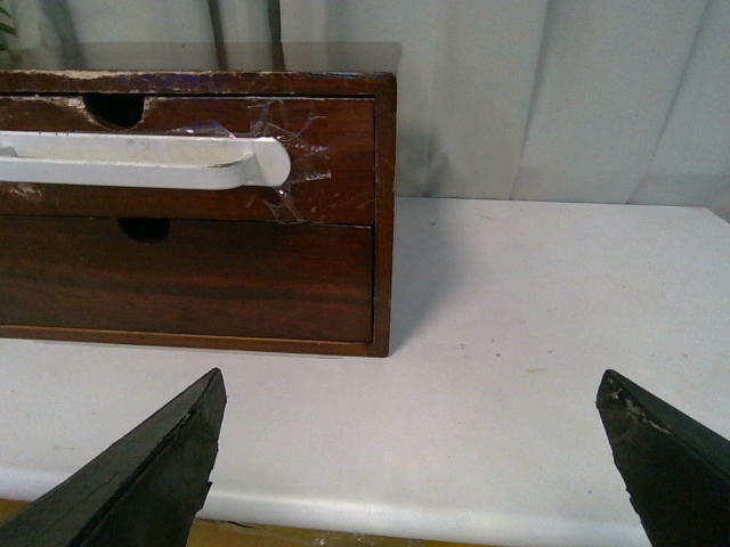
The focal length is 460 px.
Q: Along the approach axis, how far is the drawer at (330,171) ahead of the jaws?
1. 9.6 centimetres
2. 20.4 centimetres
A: 2. 20.4 centimetres
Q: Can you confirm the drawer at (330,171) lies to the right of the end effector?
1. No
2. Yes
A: 1. No
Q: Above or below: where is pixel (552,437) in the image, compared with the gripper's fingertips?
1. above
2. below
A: 2. below
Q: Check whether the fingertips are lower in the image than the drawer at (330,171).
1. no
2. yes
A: 2. yes
